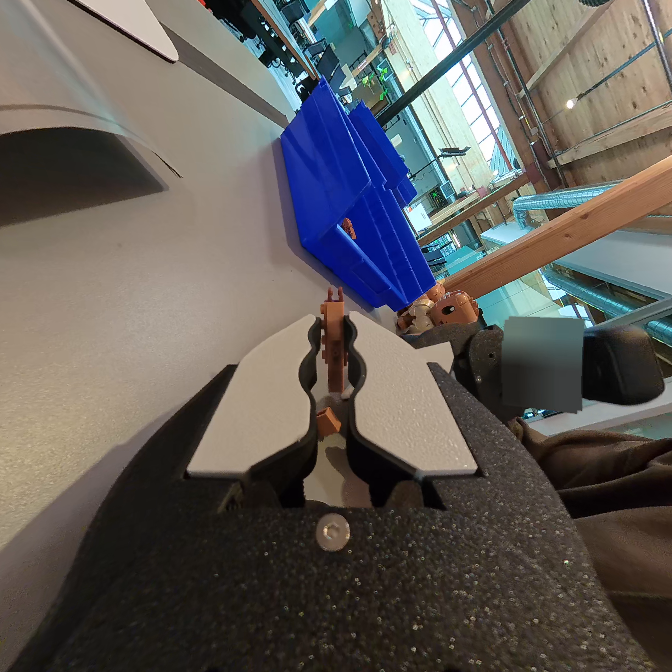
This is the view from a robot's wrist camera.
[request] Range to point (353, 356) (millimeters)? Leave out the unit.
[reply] 100
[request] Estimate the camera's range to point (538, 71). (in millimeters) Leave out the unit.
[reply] 3981
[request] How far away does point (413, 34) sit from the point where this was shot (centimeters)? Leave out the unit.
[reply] 492.1
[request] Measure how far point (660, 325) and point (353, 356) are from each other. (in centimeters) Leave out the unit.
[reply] 444.8
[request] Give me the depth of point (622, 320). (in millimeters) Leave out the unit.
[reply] 2638
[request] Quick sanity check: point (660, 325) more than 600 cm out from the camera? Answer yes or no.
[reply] No
